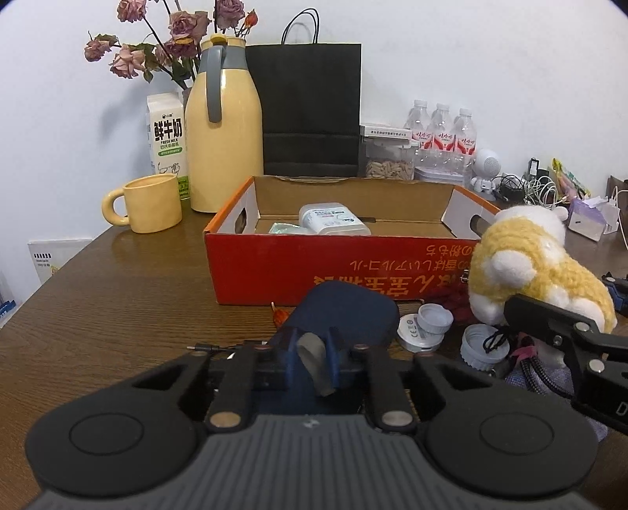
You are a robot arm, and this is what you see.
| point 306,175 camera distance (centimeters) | 58.7 |
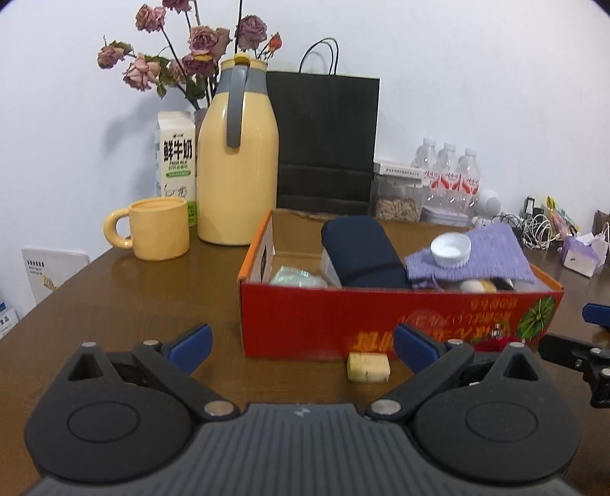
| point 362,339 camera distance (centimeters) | 20.8 |
